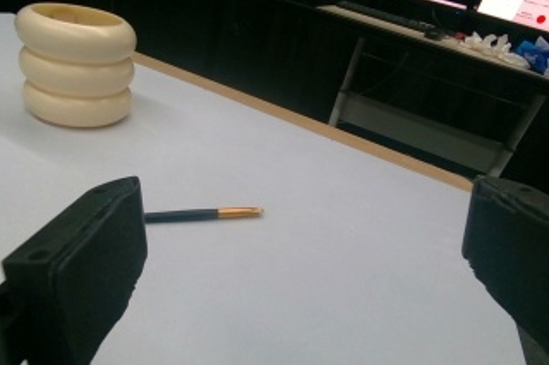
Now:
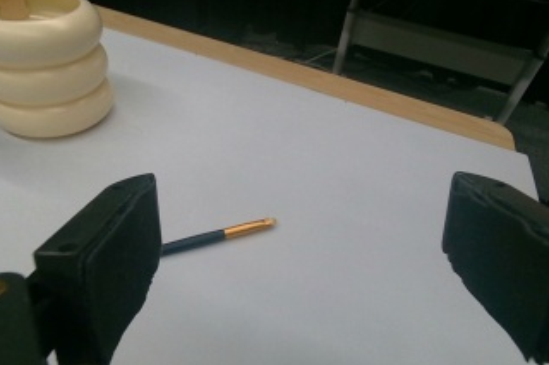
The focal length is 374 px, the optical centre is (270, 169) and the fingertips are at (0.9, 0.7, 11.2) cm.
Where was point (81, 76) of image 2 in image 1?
[109, 78]
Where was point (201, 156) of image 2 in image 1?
[203, 158]
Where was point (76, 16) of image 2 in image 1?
[117, 29]
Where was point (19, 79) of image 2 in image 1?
[57, 69]
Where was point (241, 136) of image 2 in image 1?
[239, 149]
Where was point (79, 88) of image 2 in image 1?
[105, 88]
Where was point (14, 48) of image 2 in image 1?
[63, 43]
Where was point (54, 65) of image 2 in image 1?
[88, 64]
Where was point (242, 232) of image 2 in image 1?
[233, 215]
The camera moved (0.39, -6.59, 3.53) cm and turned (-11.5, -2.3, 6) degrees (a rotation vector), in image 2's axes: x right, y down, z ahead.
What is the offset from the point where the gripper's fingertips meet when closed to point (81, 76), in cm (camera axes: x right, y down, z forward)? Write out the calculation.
Same point in image 1: (109, 78)
Lens distortion: small
Corrected for the turn = (109, 78) rotated by (11.5, 2.3, -6) degrees = (103, 14)
Disparity in y = 14 − 76 = -62 px
Pixels from centre = 14 − 169 = -155 px
Depth = (focal length × move down − pixels from centre × move ahead) ÷ disparity = (374 × (-6.59) − (-155) × 3.53) ÷ (-62) = (-2464.66 − (-547.15)) ÷ (-62) = -1917.51 ÷ (-62) = 30.9 cm
Right of the camera ≈ -15.8 cm
Down from the camera ≈ -7.8 cm
Offset = (right, down, depth) − fingertips = (-15.8, -7.8, 30.9) − (0.9, 0.7, 11.2) = (-16.7, -8.5, 19.7) cm
Between the fingers? no
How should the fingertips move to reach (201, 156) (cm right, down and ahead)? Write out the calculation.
Same point in image 1: (203, 158)
Lens distortion: small
Corrected for the turn = (203, 158) rotated by (11.5, 2.3, -6) degrees = (212, 88)
Disparity in y = 88 − 156 = -68 px
Pixels from centre = 88 − 169 = -81 px
Depth = (focal length × move down − pixels from centre × move ahead) ÷ disparity = (374 × (-6.59) − (-81) × 3.53) ÷ (-68) = (-2464.66 − (-285.93)) ÷ (-68) = -2178.73 ÷ (-68) = 32.0 cm
Right of the camera = (x − centre x) × depth ÷ focal length = (201 − 270) × 32.0 ÷ 374 = -5.9 cm
Down from the camera = (y − centre y) × depth ÷ focal length = (156 − 169) × 32.0 ÷ 374 = -1.1 cm
Offset = (right, down, depth) − fingertips = (-5.9, -1.1, 32.0) − (0.9, 0.7, 11.2) = (-6.8, -1.8, 20.8) cm
Between the fingers? no
